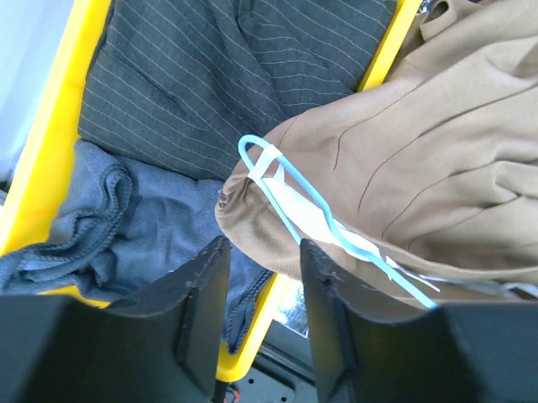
Suppose the arm on whichever side of the frame is closer handles the tan cloth at pixel (421, 159). Is that the right-side arm?
A. yes
B. no
A
If the robot kept only the right half of the image, would the part of the tan cloth at pixel (421, 159) still be visible?
A. yes
B. no
A
